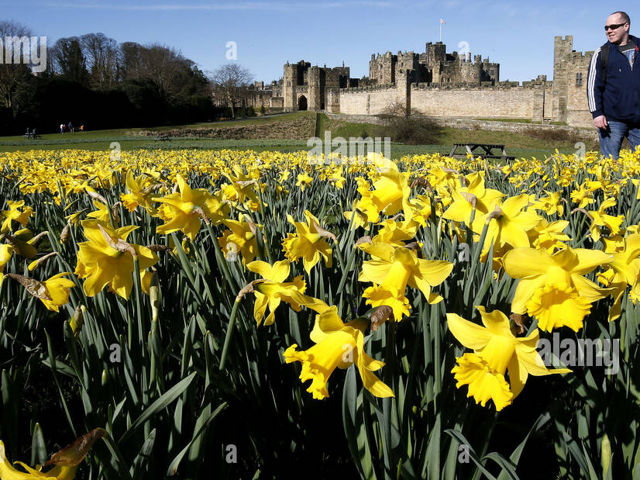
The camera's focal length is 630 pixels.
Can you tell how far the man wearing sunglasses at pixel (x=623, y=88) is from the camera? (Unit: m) 4.78 m.
